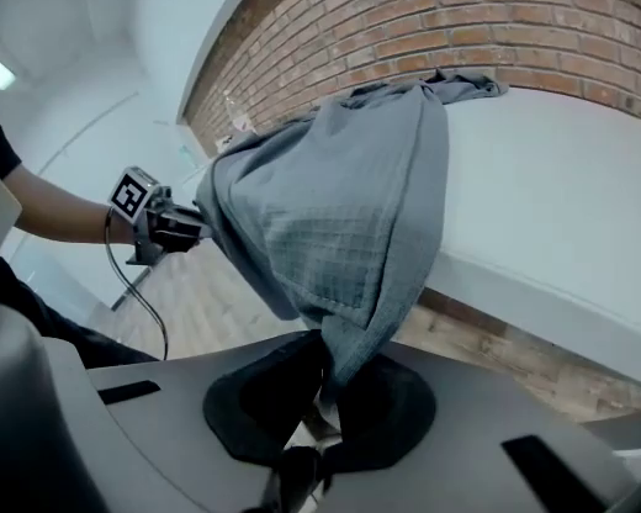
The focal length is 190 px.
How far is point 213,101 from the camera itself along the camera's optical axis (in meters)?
1.150

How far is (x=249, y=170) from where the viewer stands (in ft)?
0.596

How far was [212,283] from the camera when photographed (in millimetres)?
1448

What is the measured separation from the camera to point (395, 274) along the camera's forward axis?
0.249ft

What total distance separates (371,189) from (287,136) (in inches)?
6.67

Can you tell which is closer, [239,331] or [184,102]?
[239,331]

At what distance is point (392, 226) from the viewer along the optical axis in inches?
3.08

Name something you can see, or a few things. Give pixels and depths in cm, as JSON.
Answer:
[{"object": "robe", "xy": [340, 212], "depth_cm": 9.1}]

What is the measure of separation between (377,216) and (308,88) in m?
0.930

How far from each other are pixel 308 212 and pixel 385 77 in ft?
2.316

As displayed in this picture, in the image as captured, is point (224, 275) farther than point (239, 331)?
Yes

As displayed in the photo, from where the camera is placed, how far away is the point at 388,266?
7.7 cm

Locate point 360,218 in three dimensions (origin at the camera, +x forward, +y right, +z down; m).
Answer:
(0.086, 0.019, -0.018)

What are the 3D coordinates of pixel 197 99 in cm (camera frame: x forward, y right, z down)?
(127.2, -122.5, -151.3)

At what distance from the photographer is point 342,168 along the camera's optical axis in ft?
0.338

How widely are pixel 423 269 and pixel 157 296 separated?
2.535m

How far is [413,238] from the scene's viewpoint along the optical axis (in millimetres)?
75
